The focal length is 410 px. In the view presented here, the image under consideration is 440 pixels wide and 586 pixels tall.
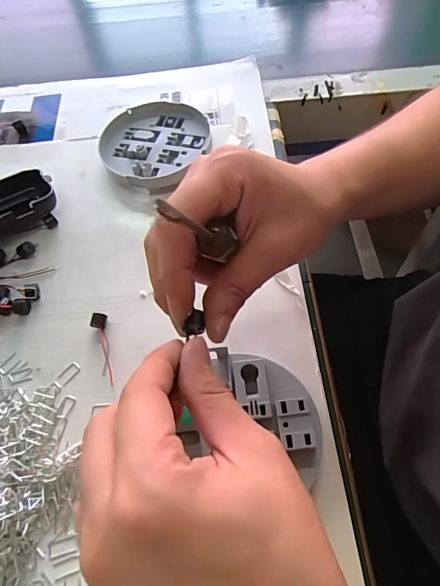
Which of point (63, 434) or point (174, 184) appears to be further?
point (174, 184)

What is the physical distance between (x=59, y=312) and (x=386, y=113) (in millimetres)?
403

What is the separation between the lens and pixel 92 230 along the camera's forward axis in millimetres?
352

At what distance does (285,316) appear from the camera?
306mm

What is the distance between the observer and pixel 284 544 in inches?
5.24

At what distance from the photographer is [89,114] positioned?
435 millimetres

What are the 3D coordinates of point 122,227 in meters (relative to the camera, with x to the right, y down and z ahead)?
(-0.084, -0.057, 0.352)

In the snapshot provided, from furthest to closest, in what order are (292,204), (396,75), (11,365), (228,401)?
1. (396,75)
2. (11,365)
3. (292,204)
4. (228,401)

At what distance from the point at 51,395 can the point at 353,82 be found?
1.413ft

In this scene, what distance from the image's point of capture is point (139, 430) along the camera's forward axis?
0.468 feet

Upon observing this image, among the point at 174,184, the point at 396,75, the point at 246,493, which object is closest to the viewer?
the point at 246,493

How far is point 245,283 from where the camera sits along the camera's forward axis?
8.21 inches

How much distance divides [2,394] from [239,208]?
0.707ft

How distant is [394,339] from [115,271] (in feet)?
0.931

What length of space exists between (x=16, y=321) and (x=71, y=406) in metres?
0.085

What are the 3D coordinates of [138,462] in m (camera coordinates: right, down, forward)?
(-0.026, 0.054, 0.132)

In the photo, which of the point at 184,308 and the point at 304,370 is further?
the point at 304,370

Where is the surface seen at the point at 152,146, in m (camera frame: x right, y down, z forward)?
(-0.064, -0.140, 0.385)

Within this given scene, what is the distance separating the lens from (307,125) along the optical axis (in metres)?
0.446

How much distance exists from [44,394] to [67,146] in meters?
0.248

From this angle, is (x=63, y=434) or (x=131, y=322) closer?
(x=63, y=434)

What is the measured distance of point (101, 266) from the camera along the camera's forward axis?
0.338m

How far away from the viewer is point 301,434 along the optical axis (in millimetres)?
246
